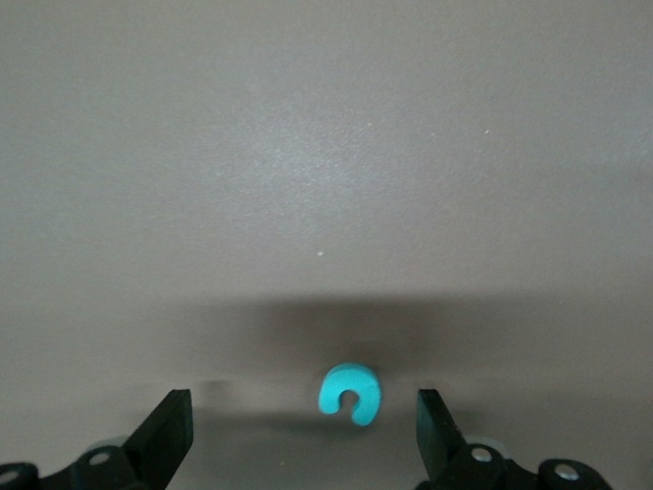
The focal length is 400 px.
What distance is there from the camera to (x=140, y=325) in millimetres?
168

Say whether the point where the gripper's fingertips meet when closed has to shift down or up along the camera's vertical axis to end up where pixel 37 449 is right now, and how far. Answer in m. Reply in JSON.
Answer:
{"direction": "down", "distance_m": 0.024}

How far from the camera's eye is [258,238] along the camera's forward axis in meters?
0.166

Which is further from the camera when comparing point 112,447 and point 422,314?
point 422,314

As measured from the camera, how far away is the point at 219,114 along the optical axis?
16.6cm

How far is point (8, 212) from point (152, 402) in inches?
4.03

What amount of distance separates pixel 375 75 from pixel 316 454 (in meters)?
0.162

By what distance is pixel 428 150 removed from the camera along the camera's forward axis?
6.47 inches

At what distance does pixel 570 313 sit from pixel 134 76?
0.688 ft

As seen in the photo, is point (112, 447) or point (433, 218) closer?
point (112, 447)

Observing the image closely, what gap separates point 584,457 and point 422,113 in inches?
6.28

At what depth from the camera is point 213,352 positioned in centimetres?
16.8

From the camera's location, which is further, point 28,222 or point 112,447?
point 28,222

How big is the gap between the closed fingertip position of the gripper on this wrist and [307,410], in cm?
0.7

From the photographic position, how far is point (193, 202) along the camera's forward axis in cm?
16.7

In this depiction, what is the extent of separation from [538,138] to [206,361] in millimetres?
168

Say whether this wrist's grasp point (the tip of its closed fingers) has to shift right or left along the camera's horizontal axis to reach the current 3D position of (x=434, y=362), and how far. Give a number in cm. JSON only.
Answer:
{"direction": "right", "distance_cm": 5.4}

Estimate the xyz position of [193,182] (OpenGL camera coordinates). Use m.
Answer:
(-0.058, 0.028, -0.167)

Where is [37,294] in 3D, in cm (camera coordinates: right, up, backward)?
(-12.6, -1.9, -16.9)

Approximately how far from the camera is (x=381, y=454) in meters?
0.167

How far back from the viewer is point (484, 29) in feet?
0.535

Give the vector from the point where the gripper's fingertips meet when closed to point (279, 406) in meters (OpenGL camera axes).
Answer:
(-0.011, -0.004, -0.003)

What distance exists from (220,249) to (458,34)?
0.440 ft

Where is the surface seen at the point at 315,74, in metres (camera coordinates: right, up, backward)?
(-0.006, 0.073, -0.165)

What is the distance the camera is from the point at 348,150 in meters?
0.165
